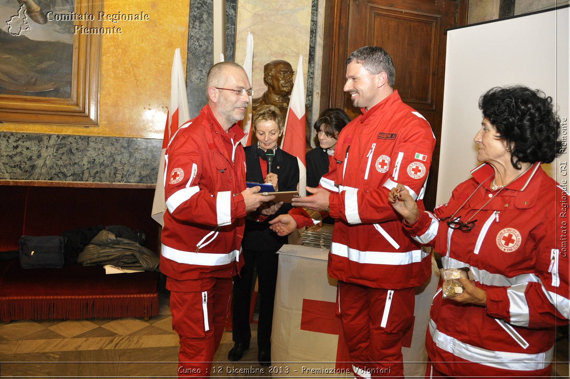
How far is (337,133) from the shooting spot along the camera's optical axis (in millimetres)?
3195

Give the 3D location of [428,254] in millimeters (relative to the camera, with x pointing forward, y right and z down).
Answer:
(2162, 769, 349)

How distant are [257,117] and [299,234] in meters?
1.08

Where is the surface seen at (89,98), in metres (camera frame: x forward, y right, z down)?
(4.00, -1.94, -0.90)

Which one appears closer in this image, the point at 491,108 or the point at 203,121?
the point at 491,108

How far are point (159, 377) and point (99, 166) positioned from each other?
2.27 m

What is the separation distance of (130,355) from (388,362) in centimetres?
200

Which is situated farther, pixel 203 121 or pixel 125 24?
pixel 125 24

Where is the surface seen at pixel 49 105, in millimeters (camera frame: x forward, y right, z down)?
(3926, -2298, -817)

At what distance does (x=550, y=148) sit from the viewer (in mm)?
1388

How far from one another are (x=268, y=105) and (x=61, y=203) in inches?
98.7

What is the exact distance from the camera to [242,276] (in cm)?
293

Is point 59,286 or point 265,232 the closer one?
point 265,232

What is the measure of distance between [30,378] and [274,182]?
201cm

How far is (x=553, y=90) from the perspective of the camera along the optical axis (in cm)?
301

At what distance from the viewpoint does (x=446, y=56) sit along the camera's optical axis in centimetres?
399

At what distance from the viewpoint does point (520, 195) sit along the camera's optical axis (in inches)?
54.4

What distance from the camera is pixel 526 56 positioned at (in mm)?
3213

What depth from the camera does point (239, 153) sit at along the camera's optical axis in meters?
2.30

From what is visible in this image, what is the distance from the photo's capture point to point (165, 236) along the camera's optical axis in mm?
2004

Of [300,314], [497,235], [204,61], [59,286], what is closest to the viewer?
[497,235]

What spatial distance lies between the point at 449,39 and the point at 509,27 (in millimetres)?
649

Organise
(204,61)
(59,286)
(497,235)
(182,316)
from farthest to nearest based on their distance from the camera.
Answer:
(204,61) > (59,286) > (182,316) > (497,235)
